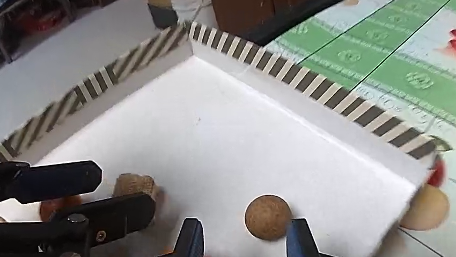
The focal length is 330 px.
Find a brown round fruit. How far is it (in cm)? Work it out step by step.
Location: (267, 214)
Opposite edges: (258, 237), (277, 196)
Span in pixels = sqrt((277 - 258)^2 + (237 - 196)^2) = 45 px
Physical span: about 2.3 cm
Distance = focal length * physical span / span in pixels = 330 * 2.3 / 45 = 16.9 cm
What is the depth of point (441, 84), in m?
0.230
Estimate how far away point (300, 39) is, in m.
0.307
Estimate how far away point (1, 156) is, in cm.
20.6
